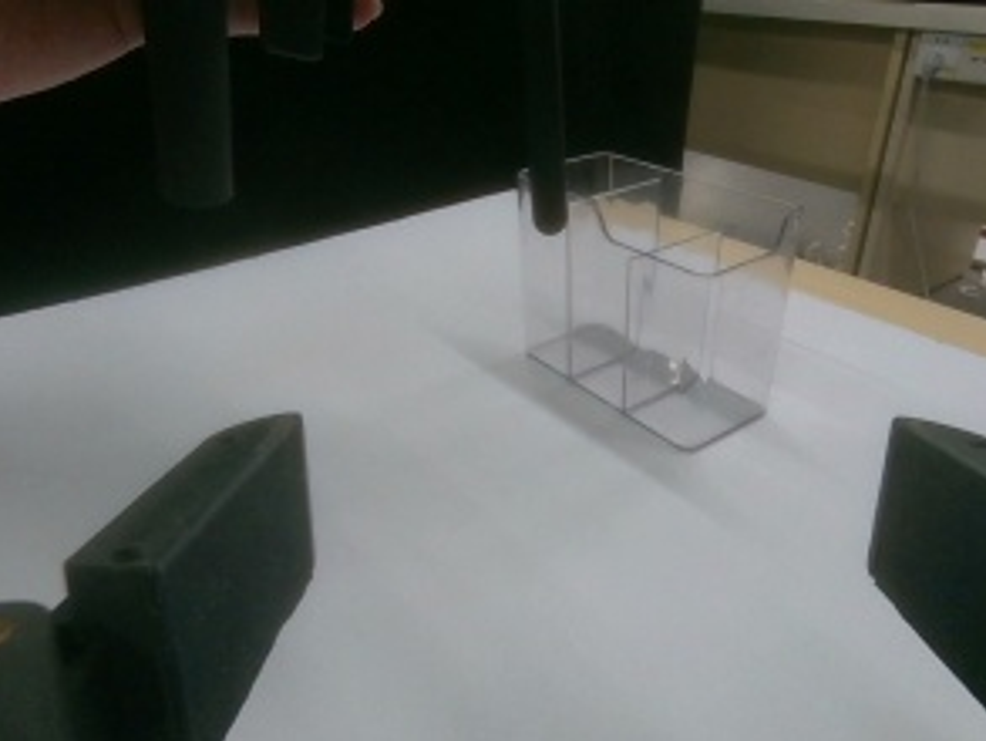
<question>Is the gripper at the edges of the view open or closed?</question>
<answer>The gripper is open, with its two jaws set well apart.</answer>
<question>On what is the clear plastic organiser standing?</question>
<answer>On a white surface.</answer>
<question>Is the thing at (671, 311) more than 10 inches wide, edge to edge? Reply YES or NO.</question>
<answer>NO</answer>
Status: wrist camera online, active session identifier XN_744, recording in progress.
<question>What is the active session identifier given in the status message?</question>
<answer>XN_744</answer>
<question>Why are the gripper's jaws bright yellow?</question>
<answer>The gripper's jaws are not bright yellow; they are dark grey or black.</answer>
